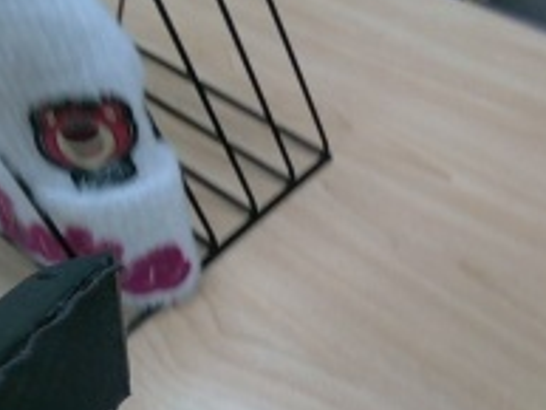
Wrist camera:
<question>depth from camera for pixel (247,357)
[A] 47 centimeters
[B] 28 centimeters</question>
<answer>B</answer>
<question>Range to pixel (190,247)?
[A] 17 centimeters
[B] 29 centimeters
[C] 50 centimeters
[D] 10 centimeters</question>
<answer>B</answer>
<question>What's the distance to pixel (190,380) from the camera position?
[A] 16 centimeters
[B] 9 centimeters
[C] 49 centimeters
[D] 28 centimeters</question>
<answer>D</answer>
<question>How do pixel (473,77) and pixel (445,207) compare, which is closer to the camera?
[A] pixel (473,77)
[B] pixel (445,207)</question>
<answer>B</answer>
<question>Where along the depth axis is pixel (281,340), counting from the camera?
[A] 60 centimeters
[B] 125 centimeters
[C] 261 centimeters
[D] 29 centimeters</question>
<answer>D</answer>
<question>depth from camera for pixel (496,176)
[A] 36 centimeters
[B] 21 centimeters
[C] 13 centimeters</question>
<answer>A</answer>
